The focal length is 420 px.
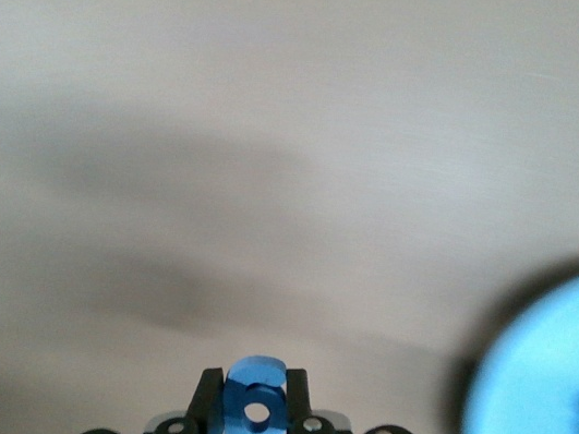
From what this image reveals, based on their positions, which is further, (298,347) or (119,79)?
(298,347)

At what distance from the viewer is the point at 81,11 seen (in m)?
0.226

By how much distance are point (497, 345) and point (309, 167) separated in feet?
0.513

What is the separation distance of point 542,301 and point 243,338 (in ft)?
0.589

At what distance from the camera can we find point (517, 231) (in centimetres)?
24.5

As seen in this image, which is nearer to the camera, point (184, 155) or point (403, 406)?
point (184, 155)

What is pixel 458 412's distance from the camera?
258 mm

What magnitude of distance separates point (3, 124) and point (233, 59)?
0.437ft

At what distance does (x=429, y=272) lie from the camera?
0.811ft

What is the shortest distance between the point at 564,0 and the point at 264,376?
0.245 m

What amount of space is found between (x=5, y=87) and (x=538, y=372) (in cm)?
34.6

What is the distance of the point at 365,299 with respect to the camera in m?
0.249

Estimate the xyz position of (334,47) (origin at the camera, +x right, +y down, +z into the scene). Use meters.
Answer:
(0.024, -0.091, 0.230)

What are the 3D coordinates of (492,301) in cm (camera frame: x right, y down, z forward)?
(12.0, 5.0, 24.9)

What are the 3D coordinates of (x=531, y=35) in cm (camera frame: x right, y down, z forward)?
(13.0, -9.7, 23.2)

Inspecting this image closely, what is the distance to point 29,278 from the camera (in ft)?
0.801

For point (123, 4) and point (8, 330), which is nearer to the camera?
point (123, 4)

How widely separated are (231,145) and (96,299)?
0.399 ft

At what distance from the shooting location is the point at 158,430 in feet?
0.369

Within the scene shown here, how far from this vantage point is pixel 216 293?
24.7 centimetres

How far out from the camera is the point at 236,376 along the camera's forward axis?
142 millimetres
